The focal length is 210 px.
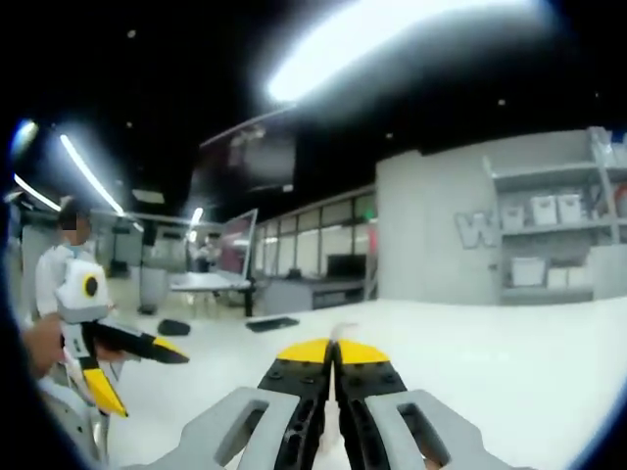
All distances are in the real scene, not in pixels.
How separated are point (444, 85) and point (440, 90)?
0.293ft

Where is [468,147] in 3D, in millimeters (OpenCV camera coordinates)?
(2067, -1410, 2282)

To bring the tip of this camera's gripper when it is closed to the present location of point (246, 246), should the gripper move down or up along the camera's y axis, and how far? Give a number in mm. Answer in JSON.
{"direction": "up", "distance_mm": 47}

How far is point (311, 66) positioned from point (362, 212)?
303.5cm

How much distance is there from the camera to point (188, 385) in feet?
0.685

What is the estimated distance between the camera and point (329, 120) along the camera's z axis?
2350 millimetres

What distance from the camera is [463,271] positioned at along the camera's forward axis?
7.371ft

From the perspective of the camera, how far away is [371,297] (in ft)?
9.283

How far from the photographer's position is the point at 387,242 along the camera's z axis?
9.594 ft

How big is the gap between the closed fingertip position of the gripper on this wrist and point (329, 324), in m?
0.571

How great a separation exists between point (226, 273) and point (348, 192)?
367.7 centimetres

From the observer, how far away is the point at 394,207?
2.913 metres

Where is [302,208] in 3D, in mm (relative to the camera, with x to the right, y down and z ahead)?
(-618, -874, 5041)

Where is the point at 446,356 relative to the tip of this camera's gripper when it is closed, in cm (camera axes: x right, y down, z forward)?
(24.3, 18.8, 21.6)

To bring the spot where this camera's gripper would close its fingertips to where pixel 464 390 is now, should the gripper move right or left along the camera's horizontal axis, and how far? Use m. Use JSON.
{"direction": "right", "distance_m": 0.203}

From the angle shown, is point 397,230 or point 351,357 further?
point 397,230

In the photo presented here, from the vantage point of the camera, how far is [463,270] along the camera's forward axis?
2248 millimetres

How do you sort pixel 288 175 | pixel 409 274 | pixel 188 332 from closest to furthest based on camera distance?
pixel 188 332
pixel 288 175
pixel 409 274

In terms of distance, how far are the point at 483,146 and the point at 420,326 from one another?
296.6 cm

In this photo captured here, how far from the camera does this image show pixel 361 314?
2.633ft

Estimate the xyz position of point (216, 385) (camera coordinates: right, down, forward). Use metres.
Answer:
(-0.174, 0.222, 0.234)

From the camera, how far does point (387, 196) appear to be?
2993mm

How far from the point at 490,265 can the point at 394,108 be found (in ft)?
7.422

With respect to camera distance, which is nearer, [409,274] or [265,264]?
[409,274]

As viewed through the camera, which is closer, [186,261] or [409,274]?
[409,274]

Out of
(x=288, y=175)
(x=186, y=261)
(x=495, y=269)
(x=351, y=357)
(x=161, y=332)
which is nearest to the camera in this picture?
(x=351, y=357)

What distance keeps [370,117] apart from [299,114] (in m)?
2.023
